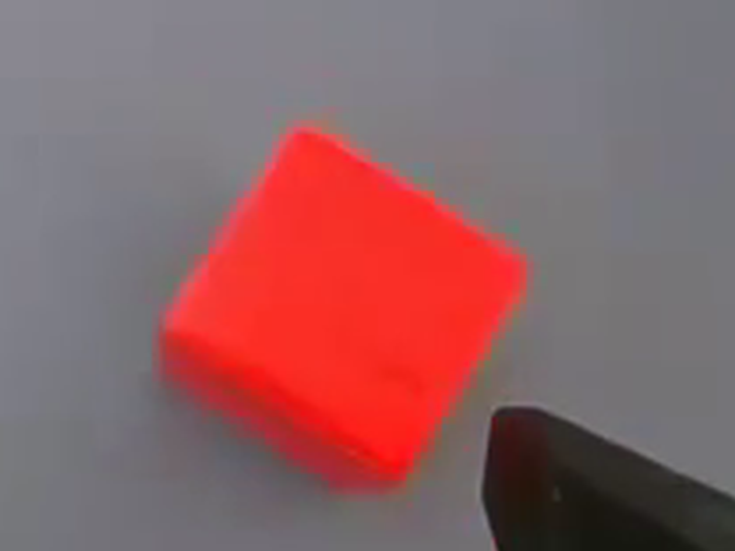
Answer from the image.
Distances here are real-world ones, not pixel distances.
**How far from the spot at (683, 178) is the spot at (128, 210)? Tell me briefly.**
8.3cm or so.

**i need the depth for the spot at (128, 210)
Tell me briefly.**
It's 16.6cm away.

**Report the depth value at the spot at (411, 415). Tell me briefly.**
Somewhere near 14.0cm.

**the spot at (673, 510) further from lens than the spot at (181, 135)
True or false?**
False

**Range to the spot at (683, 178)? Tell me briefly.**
About 18.5cm from the camera.

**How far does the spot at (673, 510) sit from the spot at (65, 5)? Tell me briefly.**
I'd say 12.2cm.

